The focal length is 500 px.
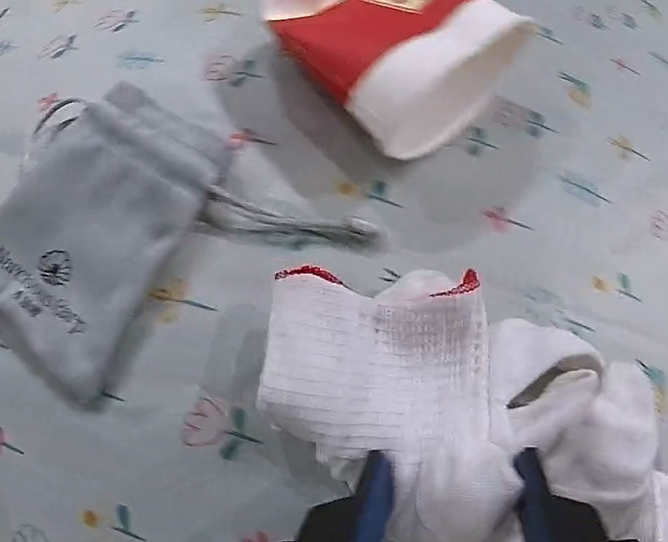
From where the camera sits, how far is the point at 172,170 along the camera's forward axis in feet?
0.514

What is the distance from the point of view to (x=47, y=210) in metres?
0.156

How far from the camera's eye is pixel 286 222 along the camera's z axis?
0.527ft

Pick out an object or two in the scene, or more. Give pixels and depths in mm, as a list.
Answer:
- grey drawstring pouch (88,245): 157 mm
- floral tablecloth (47,494): 127 mm

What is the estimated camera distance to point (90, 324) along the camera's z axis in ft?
0.481

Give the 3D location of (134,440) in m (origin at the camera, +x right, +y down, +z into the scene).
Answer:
(-0.063, 0.048, 0.135)

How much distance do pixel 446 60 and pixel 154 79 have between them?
11.9cm

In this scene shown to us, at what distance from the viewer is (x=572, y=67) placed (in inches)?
8.09

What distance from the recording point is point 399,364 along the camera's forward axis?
0.123 m

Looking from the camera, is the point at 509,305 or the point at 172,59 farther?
the point at 172,59

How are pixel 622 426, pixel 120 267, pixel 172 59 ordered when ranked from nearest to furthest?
1. pixel 622 426
2. pixel 120 267
3. pixel 172 59

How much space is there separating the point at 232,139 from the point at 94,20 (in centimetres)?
11.7

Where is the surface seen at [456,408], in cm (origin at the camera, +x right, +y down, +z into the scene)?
(3.0, 3.4, 11.6)

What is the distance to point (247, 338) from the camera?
0.488ft

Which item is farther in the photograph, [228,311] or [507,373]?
[228,311]

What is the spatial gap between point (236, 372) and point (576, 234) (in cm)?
13.0

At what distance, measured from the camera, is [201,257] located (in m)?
0.158

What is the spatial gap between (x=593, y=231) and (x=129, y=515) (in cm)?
18.9
